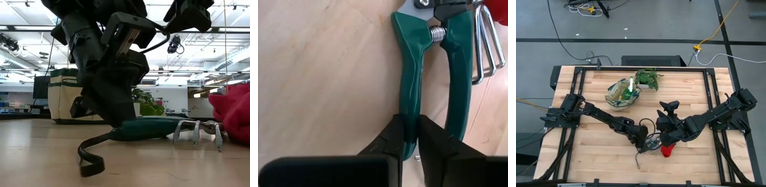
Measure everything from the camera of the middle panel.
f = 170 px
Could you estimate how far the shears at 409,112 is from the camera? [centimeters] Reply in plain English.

Along the camera's viewing axis, the shears at 409,112 is 8.9 cm out.

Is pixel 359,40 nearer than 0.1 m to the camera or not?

yes

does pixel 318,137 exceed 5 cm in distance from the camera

yes

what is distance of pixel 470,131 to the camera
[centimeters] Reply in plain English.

The estimated depth of pixel 470,131 from the camera is 12.9 cm.

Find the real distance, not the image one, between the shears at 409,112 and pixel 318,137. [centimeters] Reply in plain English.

The actual distance between the shears at 409,112 and pixel 318,137 is close to 4.6 cm.

